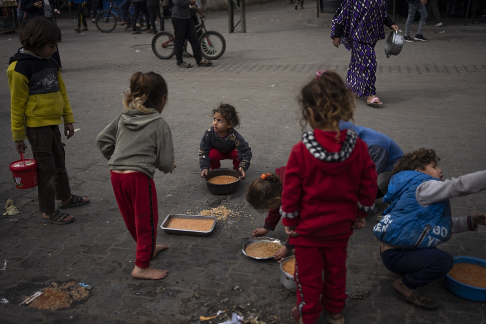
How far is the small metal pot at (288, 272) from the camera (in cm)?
308.4
